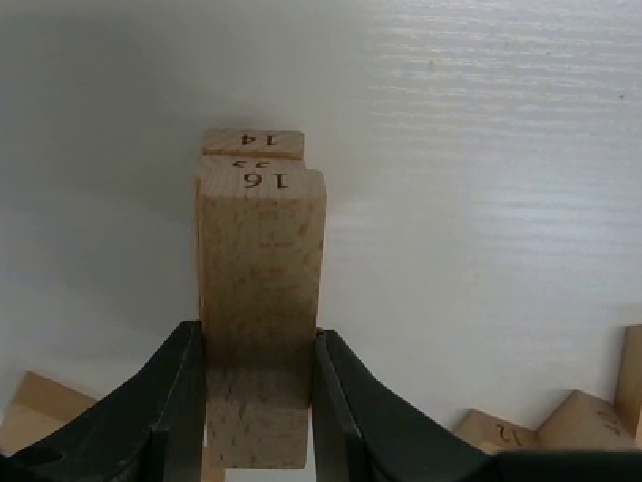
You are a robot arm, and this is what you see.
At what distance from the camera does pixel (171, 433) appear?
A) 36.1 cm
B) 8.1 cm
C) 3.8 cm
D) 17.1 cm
B
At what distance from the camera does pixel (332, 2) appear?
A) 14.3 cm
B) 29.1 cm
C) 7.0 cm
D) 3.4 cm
A
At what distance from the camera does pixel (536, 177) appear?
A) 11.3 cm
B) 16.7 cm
B
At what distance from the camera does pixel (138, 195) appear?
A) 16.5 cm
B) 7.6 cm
A
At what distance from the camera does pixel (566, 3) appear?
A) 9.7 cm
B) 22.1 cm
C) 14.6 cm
C
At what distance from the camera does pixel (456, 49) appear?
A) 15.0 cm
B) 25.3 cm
A
